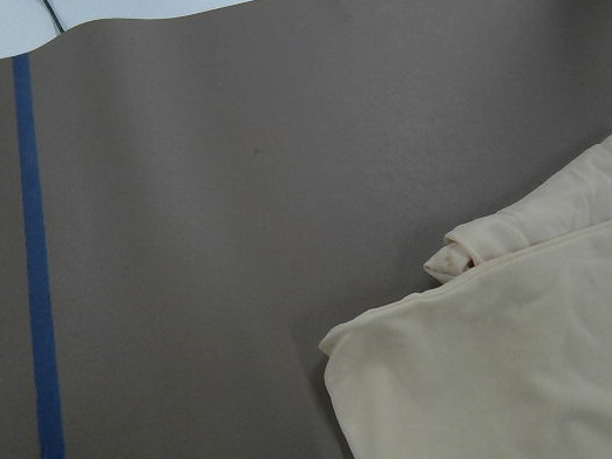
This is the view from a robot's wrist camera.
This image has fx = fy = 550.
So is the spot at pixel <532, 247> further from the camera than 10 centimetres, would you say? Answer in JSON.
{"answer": true}
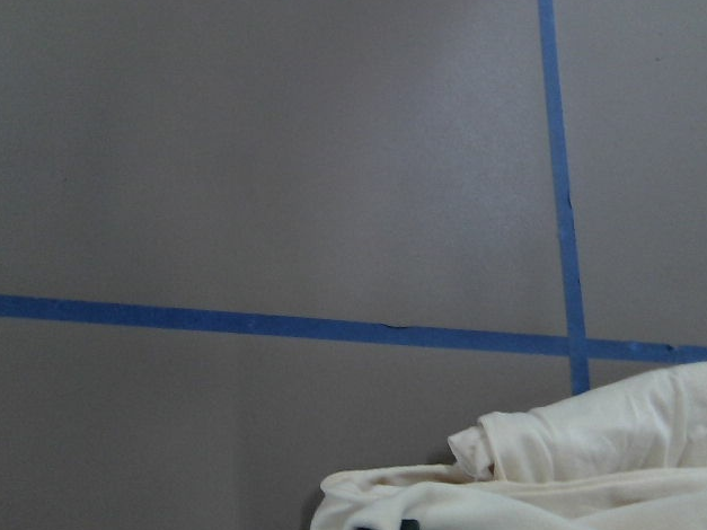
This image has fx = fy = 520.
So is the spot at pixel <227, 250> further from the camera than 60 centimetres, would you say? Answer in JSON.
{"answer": false}
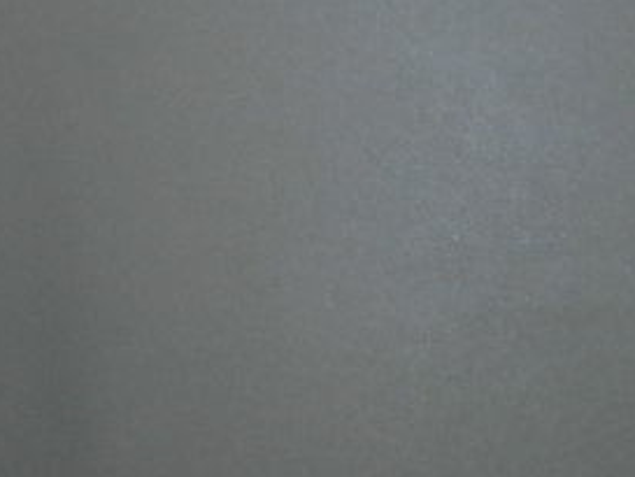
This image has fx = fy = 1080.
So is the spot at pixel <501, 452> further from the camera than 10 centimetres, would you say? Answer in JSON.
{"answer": true}
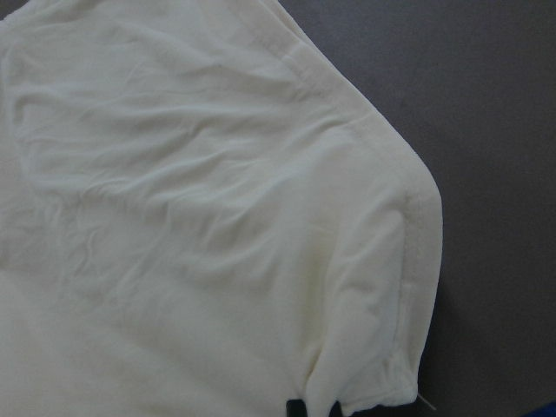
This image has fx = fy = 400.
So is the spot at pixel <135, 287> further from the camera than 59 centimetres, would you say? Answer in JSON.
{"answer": false}
